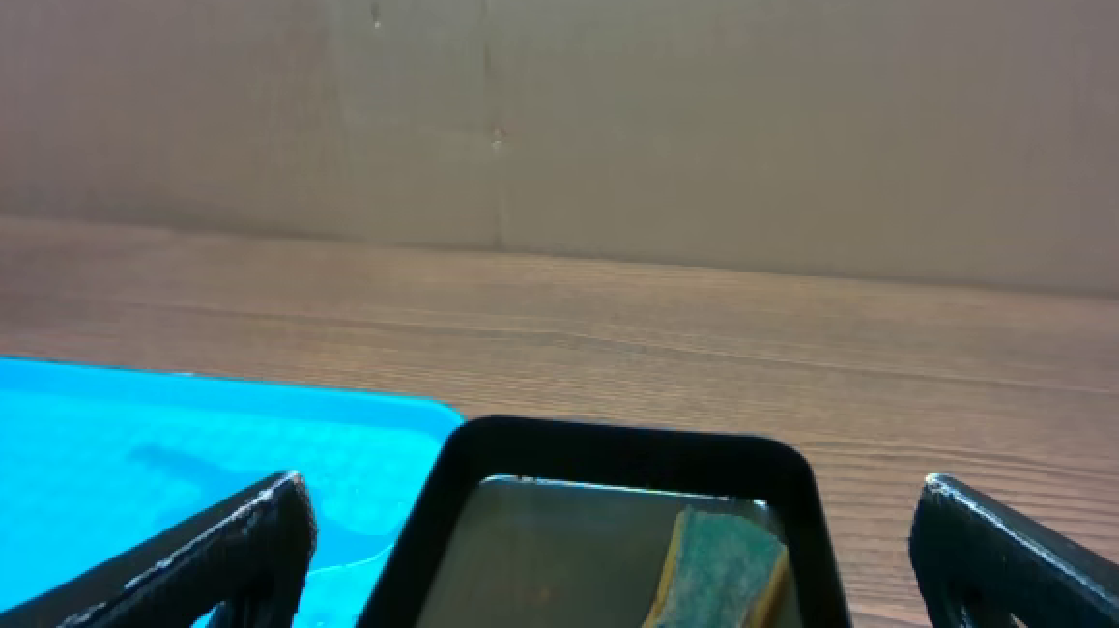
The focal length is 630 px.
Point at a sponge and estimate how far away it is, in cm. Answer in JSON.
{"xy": [727, 561], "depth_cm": 26.9}
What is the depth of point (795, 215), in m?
0.601
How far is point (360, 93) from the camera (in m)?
0.596
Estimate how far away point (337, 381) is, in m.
0.436
